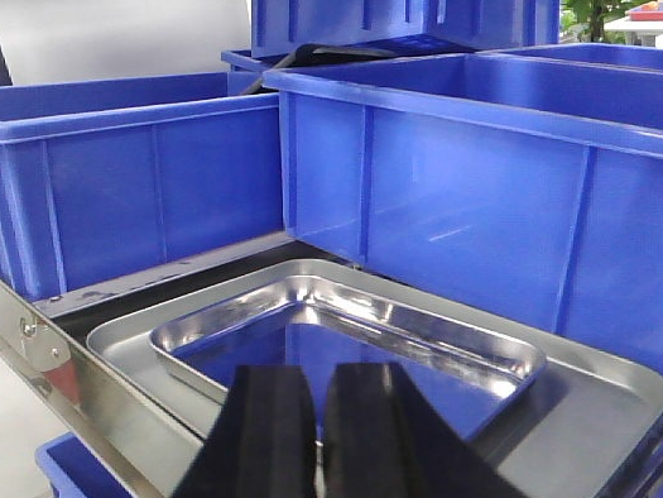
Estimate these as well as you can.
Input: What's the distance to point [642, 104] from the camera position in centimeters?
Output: 74.5
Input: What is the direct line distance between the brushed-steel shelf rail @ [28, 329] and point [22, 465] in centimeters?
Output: 114.3
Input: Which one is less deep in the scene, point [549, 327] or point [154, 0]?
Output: point [549, 327]
